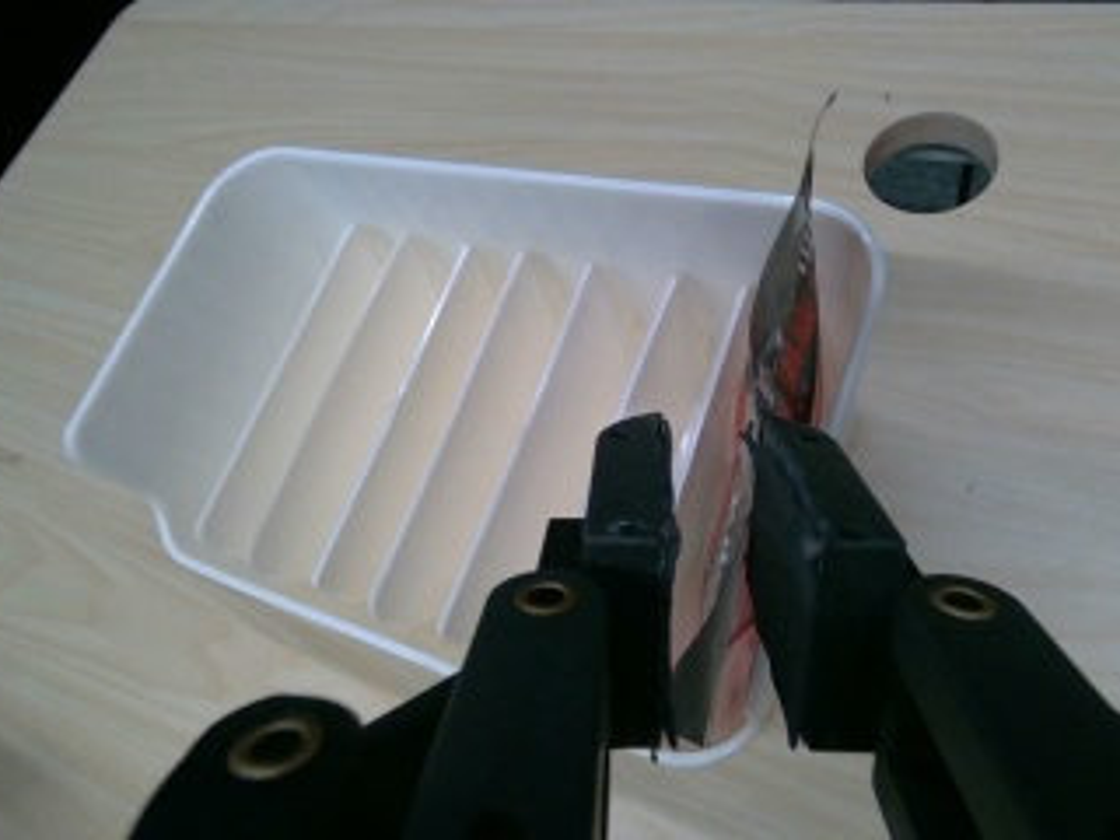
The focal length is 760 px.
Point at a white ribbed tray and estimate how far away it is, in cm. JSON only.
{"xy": [414, 316], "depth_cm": 26.6}
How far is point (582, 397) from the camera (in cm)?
24.1
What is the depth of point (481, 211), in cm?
24.7
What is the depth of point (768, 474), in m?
0.092
